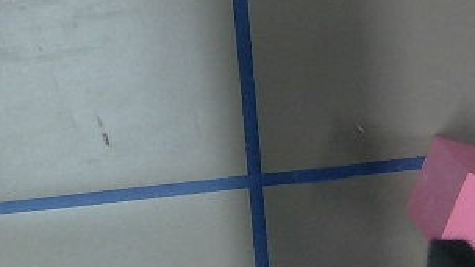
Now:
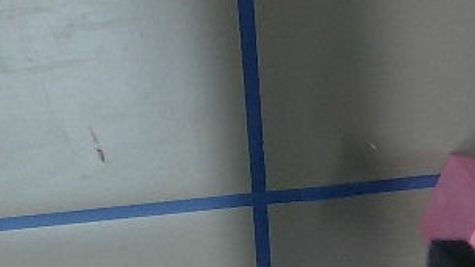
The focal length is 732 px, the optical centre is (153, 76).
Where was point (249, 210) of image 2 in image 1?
[245, 192]
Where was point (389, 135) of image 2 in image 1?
[377, 118]
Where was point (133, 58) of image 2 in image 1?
[136, 47]
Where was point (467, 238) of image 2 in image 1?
[450, 211]
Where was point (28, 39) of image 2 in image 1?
[38, 29]
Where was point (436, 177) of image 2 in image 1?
[422, 159]
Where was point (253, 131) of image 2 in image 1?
[249, 116]
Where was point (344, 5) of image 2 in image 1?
out of view
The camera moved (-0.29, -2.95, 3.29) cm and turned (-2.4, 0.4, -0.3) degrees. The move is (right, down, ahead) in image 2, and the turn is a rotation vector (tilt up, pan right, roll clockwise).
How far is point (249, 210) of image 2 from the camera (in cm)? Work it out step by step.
Match in image 1: (245, 192)
Lens distortion: small
With the camera's turn undone = (245, 192) rotated by (2.4, -0.4, 0.3) degrees = (239, 161)
Disparity in y = 161 - 210 = -49 px
Pixels from centre = 161 - 76 = 85 px
Depth = (focal length · move down - pixels from centre · move ahead) / disparity = (732 · (-2.95) - 85 · 3.29) / (-49) = (-2159.4 - 279.65) / (-49) = -2439.05 / (-49) = 49.8 cm
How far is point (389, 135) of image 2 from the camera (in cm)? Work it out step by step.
Match in image 1: (377, 118)
Lens distortion: small
With the camera's turn undone = (377, 118) rotated by (2.4, -0.4, 0.3) degrees = (371, 88)
Disparity in y = 88 - 135 = -47 px
Pixels from centre = 88 - 76 = 12 px
Depth = (focal length · move down - pixels from centre · move ahead) / disparity = (732 · (-2.95) - 12 · 3.29) / (-47) = (-2159.4 - 39.48) / (-47) = -2198.88 / (-47) = 46.8 cm
